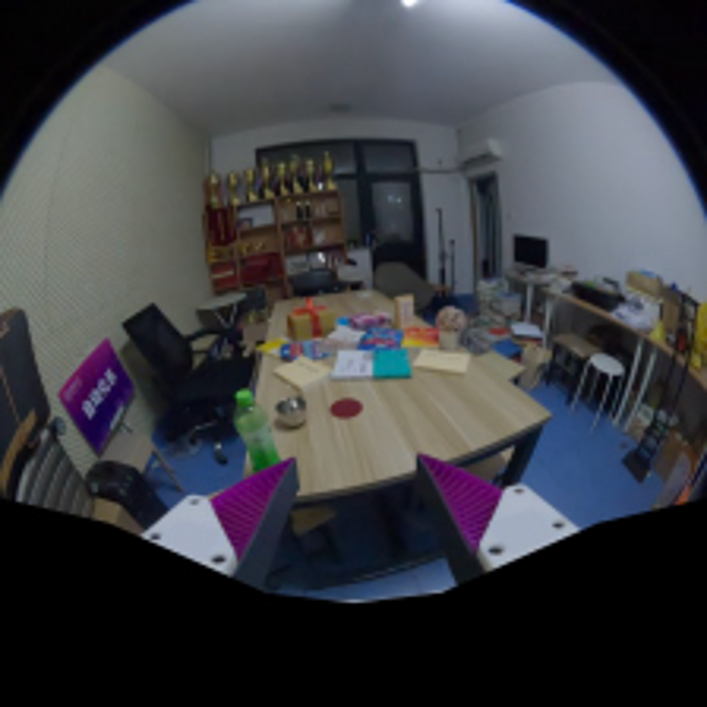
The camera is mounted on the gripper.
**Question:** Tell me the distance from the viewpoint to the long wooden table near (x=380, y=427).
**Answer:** 0.67 metres

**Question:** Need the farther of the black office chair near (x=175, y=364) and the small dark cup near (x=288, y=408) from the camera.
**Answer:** The black office chair

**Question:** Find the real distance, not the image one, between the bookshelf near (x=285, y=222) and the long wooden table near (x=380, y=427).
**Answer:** 3.06 metres

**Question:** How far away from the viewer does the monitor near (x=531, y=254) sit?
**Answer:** 2.50 metres

